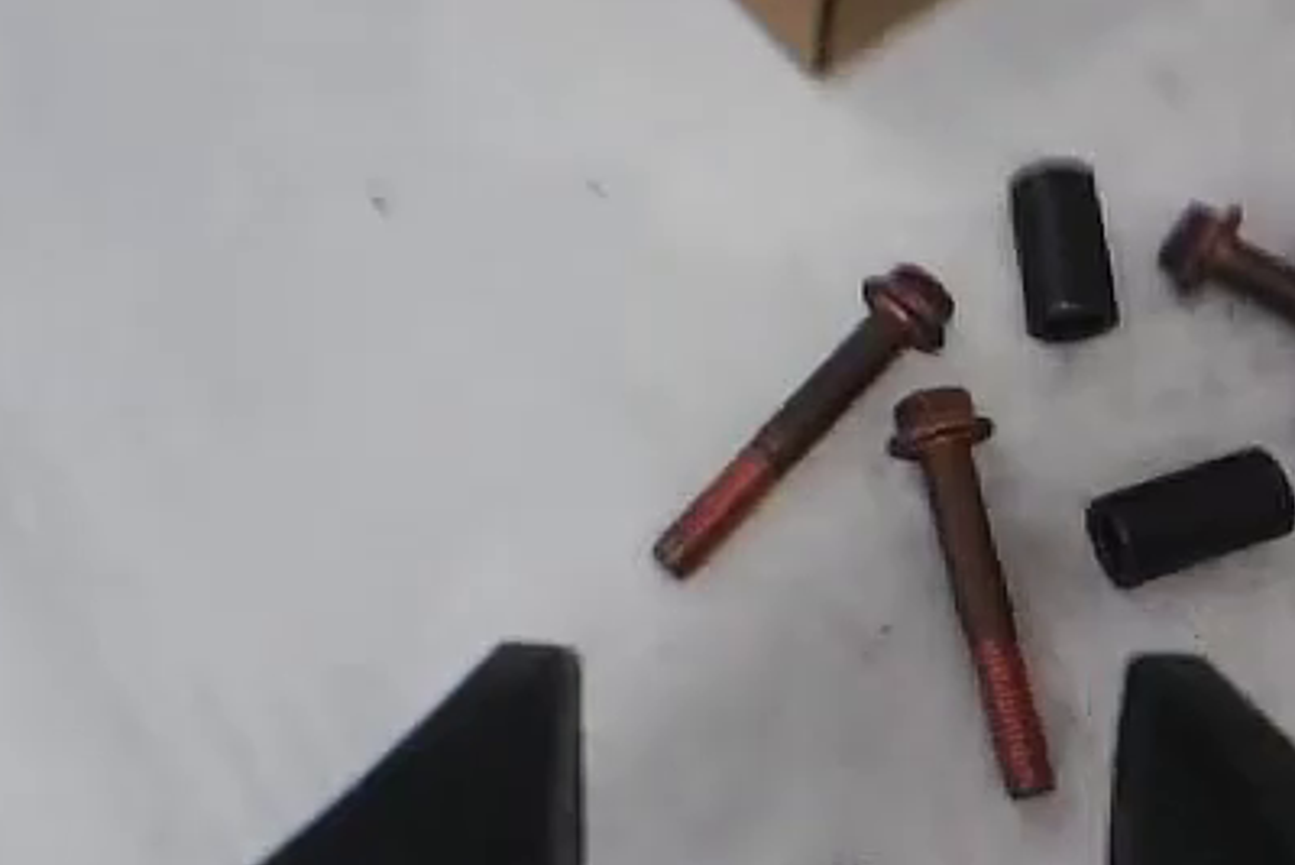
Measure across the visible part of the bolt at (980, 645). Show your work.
Physical span: about 7.3 cm
Endpoints: (933, 389), (1008, 793)
Span in pixels = sqrt((1008 - 933)^2 + (793 - 389)^2) = 411 px
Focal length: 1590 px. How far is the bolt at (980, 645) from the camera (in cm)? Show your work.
Depth = focal length * physical span / span in pixels = 1590 * 7.3 / 411 = 28.2 cm
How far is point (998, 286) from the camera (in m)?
0.33
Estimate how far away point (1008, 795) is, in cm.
28.5
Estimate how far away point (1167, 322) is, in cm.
32.8
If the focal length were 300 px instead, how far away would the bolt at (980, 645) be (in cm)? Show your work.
Depth = focal length * physical span / span in pixels = 300 * 7.3 / 411 = 5.3 cm
